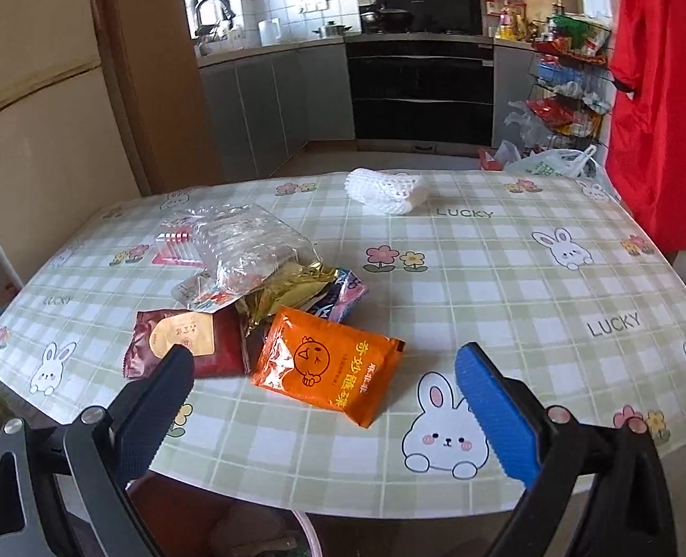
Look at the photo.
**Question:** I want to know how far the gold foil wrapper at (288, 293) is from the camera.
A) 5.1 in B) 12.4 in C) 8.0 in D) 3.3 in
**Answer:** B

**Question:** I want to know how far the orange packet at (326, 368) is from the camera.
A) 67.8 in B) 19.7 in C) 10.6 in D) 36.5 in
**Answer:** C

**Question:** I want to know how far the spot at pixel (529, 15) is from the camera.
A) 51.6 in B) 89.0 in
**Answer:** A

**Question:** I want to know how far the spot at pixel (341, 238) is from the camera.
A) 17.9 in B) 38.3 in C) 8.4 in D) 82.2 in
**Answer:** A

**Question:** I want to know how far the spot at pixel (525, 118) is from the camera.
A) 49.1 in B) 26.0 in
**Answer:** A

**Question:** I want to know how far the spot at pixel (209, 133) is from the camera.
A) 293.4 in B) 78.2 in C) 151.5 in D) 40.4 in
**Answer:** D

